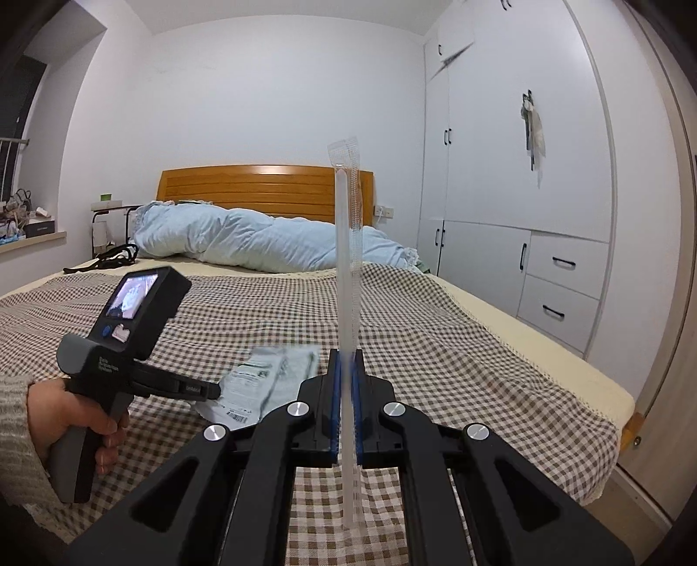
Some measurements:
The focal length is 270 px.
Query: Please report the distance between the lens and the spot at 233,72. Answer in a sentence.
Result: The spot at 233,72 has a depth from the camera of 1.59 meters.
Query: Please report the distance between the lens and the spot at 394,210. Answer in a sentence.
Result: The spot at 394,210 has a depth from the camera of 2.12 meters.
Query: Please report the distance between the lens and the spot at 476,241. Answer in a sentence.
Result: The spot at 476,241 has a depth from the camera of 1.39 meters.
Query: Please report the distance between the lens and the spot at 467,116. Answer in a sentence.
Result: The spot at 467,116 has a depth from the camera of 1.34 meters.
